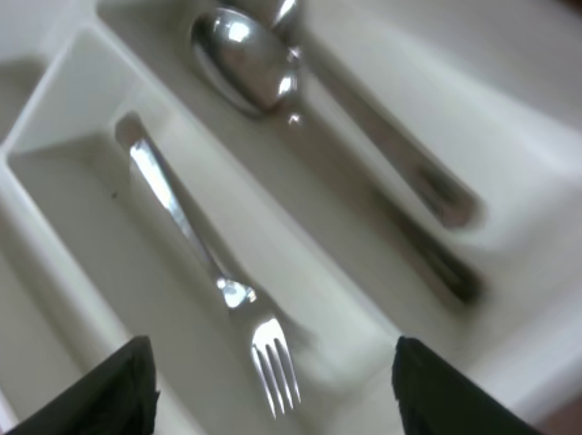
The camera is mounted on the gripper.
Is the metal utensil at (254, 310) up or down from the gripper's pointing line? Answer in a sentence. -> You'd move down.
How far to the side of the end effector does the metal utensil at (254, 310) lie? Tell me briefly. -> For the metal utensil at (254, 310): 1.1 cm left.
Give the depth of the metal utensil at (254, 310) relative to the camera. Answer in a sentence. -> I'd estimate 23.8 cm.
